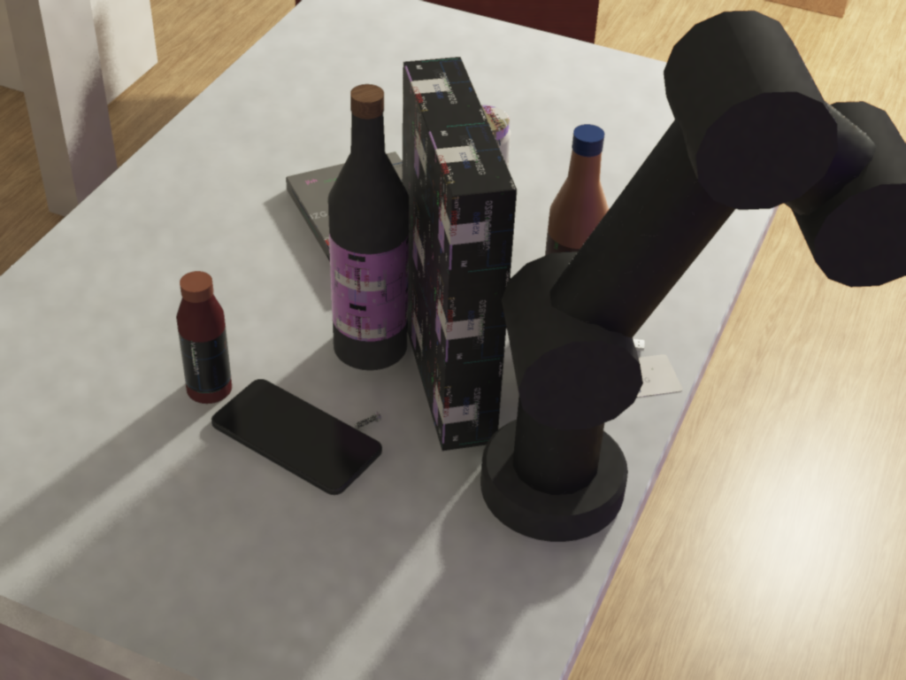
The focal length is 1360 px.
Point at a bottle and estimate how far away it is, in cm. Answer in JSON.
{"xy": [369, 244], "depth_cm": 125.9}
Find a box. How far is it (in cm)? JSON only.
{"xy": [456, 249], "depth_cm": 112.5}
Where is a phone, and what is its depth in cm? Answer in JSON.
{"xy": [297, 436], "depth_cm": 128.8}
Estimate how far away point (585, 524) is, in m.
1.200
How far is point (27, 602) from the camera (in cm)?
114.8
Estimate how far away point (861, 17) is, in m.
3.520
